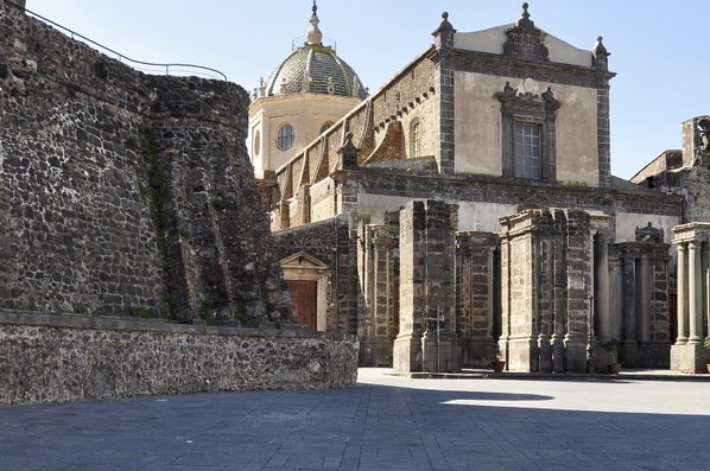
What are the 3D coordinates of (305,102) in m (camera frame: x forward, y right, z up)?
(51.98, -2.71, 7.38)

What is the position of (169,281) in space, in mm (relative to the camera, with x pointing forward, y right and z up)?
(17317, -3436, -866)

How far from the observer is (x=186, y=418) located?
10.2 metres

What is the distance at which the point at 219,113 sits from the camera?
60.9 feet

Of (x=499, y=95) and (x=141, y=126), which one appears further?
(x=499, y=95)

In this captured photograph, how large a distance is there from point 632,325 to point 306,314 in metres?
11.6

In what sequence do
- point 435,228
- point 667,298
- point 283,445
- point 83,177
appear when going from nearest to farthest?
point 283,445, point 83,177, point 435,228, point 667,298

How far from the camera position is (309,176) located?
44.3 m

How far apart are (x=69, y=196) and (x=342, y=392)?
5729mm

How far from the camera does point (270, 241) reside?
18.8 metres

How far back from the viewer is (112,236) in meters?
16.4

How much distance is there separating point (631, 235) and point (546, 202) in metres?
4.15

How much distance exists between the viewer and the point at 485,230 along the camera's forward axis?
34.2m

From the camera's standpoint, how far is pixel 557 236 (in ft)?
82.2

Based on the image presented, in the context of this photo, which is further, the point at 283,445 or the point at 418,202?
the point at 418,202

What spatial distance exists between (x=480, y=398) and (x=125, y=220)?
23.3 feet

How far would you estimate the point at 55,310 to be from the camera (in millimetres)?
14728

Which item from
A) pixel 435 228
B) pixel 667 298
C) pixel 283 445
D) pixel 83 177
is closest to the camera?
pixel 283 445

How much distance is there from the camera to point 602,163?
126 ft

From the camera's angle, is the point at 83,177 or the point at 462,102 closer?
the point at 83,177

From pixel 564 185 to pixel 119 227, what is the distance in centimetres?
2451

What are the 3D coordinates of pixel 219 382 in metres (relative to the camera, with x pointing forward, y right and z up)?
(15.55, -2.28, -2.48)

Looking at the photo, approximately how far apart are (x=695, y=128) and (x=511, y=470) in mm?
36866
